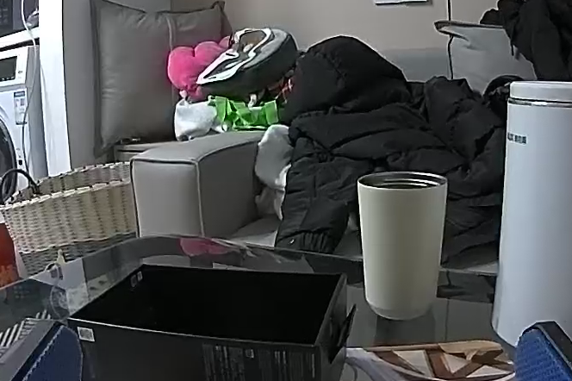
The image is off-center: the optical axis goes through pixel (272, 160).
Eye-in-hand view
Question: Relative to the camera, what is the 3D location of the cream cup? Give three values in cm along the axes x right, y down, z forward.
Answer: [9.0, 5.5, 46.2]

